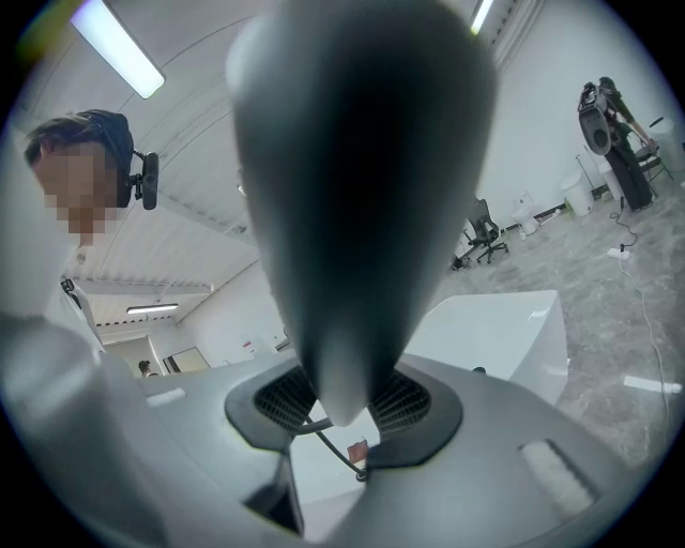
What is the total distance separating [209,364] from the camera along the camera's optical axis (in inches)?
130.65

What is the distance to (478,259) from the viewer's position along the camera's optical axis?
8.694 ft

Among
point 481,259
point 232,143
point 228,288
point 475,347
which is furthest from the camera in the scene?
point 228,288

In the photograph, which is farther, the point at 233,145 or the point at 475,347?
the point at 233,145

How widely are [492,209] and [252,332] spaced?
6.46 metres

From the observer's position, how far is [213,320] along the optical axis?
3456mm

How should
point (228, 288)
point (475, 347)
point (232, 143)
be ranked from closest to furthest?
point (475, 347) → point (232, 143) → point (228, 288)

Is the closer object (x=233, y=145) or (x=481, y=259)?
(x=233, y=145)

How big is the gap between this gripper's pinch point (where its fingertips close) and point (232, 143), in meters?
2.14

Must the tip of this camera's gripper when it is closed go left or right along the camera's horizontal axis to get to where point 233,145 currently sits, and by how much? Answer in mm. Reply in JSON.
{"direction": "left", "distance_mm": 1189}

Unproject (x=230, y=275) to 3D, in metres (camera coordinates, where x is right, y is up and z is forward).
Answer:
(-2.847, -0.135, 3.457)

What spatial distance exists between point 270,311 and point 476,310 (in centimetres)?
383.5

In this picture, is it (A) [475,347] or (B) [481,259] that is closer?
(A) [475,347]

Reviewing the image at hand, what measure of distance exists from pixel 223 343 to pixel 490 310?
5116 millimetres

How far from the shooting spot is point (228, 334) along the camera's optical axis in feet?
11.25

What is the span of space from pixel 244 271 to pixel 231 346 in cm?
198.0

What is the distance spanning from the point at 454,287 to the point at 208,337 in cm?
596.7

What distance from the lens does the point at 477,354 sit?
50.5 centimetres

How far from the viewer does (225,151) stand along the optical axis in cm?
124.1

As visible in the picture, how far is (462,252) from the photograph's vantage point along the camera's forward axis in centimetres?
359.4

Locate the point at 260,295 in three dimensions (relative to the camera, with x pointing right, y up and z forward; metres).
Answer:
(-2.060, -0.618, 3.564)

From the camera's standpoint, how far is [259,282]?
3.60 metres

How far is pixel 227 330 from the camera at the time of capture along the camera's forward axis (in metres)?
3.44

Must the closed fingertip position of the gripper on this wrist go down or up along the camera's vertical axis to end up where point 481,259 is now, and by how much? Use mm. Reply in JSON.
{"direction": "up", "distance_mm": 265}

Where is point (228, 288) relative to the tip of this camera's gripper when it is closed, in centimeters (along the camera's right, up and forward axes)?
(-300.7, -41.5, 345.6)

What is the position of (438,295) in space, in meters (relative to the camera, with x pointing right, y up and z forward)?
(1.685, -0.477, 2.728)

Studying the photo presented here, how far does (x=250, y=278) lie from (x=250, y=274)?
0.10 m
